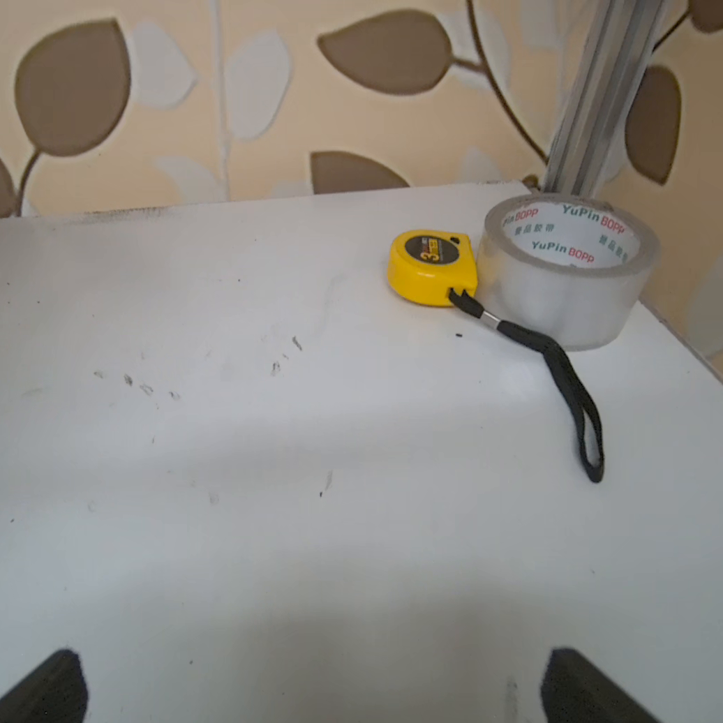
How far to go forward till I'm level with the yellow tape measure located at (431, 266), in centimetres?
I'd say 23.1 cm.
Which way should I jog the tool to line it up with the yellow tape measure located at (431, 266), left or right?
For the yellow tape measure located at (431, 266), it's right.
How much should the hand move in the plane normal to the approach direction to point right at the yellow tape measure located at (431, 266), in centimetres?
The sideways and vertical offset from the gripper's axis to the yellow tape measure located at (431, 266) is 7.2 cm to the right and 3.3 cm up.
